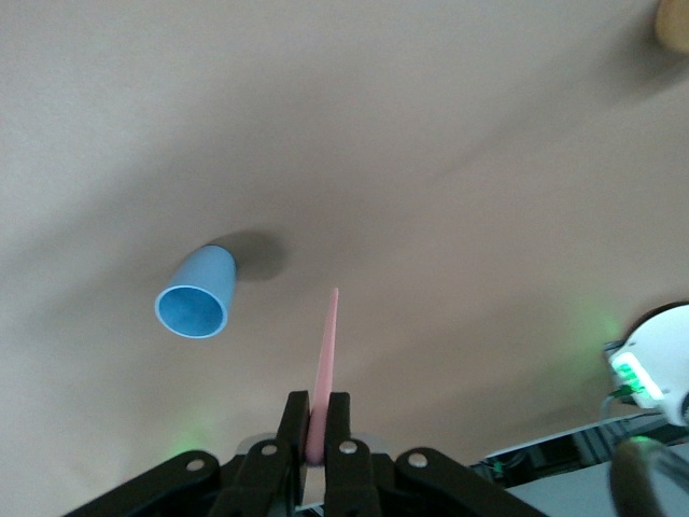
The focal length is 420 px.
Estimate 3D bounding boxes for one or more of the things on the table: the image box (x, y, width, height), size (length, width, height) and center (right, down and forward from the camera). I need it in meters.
- blue cup: [155, 246, 81, 92], [0.082, 0.077, 0.106], [-0.170, 0.034, 0.507] m

